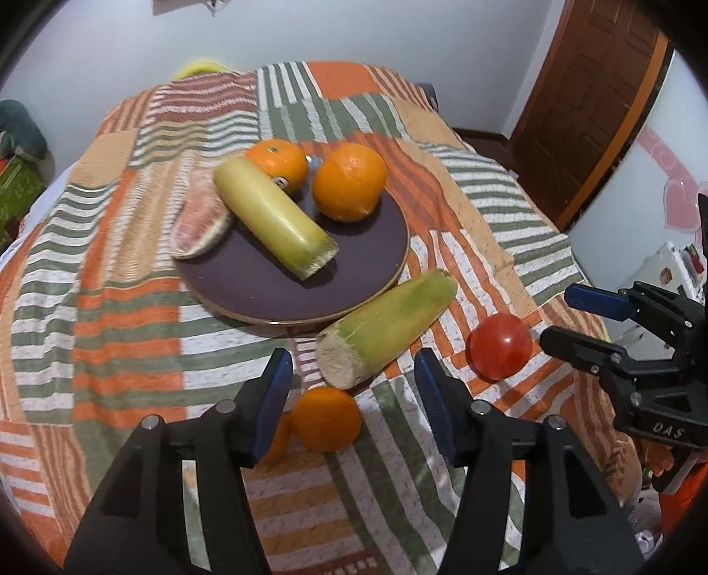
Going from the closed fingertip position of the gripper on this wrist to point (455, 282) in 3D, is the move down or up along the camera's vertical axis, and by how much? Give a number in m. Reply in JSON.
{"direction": "up", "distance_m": 0.037}

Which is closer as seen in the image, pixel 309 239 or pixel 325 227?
pixel 309 239

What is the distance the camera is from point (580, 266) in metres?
0.955

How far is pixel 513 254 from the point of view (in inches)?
9.74

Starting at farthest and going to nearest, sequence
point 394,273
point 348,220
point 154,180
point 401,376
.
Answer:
point 154,180 > point 348,220 > point 394,273 > point 401,376

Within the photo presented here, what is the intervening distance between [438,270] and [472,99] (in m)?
1.857

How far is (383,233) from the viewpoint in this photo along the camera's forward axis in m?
0.222

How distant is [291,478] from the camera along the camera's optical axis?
120 millimetres

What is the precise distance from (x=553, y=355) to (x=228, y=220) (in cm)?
23.8

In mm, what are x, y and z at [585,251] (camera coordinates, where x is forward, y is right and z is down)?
(913, 1061, -158)

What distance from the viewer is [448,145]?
0.376m

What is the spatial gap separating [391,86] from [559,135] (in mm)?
1681

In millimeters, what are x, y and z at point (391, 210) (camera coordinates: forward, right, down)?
(234, 32, -66)

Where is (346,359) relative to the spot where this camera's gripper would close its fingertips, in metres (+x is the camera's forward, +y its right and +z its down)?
(-0.006, -0.004, 0.000)

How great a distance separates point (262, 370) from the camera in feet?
0.510

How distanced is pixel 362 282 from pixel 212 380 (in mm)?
121

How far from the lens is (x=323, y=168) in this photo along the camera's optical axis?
0.622 feet

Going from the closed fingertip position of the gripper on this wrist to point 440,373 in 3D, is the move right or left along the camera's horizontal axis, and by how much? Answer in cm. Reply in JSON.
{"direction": "right", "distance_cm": 3.2}

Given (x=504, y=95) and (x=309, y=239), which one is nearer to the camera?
(x=309, y=239)

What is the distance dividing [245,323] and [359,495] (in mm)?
130

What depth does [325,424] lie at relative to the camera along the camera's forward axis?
12.3 centimetres

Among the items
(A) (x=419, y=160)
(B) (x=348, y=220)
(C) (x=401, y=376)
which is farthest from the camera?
(A) (x=419, y=160)

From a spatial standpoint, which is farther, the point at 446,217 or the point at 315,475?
the point at 446,217

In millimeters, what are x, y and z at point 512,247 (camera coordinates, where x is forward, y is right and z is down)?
(252, 166, -40)

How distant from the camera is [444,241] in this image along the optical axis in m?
0.243

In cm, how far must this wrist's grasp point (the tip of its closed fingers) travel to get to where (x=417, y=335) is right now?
4.8

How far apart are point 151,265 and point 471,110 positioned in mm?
2000
